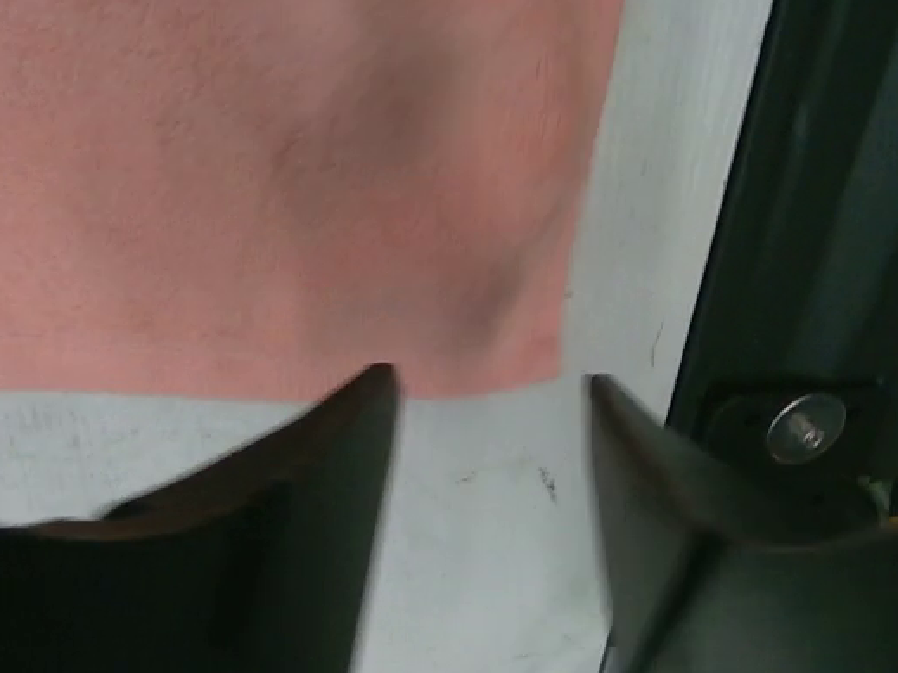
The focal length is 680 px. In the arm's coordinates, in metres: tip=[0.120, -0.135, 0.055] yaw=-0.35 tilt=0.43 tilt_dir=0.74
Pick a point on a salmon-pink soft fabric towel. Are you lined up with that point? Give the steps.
Salmon-pink soft fabric towel: at (279, 123)
Where the gripper would land: (462, 293)
Error right in the image ≈ -0.041 m
Error up in the image ≈ 0.048 m
Image right, in the arm's axes = (cos(yaw), sin(yaw)) = (cos(-0.35), sin(-0.35)) = (0.939, -0.343)
Image up, in the arm's axes = (-sin(yaw), cos(yaw)) = (0.343, 0.939)
Move = error right × image right + error up × image up = -0.041 × (0.939, -0.343) + 0.048 × (0.343, 0.939) = (-0.022, 0.059) m
New position = tip + move = (0.120, -0.135) + (-0.022, 0.059) = (0.098, -0.076) m
Length of the move = √((-0.022)² + 0.059²) = 0.063 m
Lined up (within 0.02 m)? 0.063 ≥ 0.02, so no
